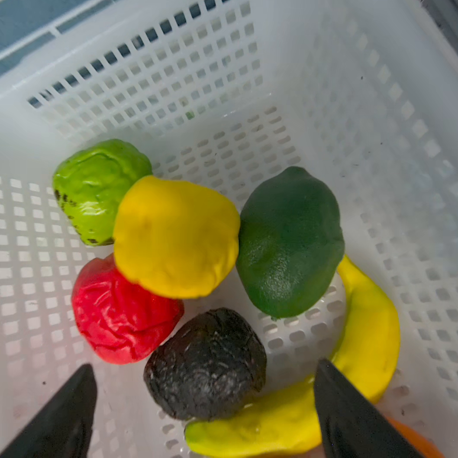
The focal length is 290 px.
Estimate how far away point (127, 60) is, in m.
0.198
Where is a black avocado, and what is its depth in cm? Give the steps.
Pixel: (206, 368)
Opposite edges: (164, 410), (252, 330)
Size in pixels = sqrt((252 - 164)**2 + (410 - 330)**2) = 119 px
Real size ~ 6.7 cm
Depth = focal length * real size / size in pixels = 290 * 6.7 / 119 = 16.3 cm
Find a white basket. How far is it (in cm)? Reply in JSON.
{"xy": [275, 58], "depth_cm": 22.5}
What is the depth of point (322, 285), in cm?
16.3
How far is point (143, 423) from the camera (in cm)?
21.5
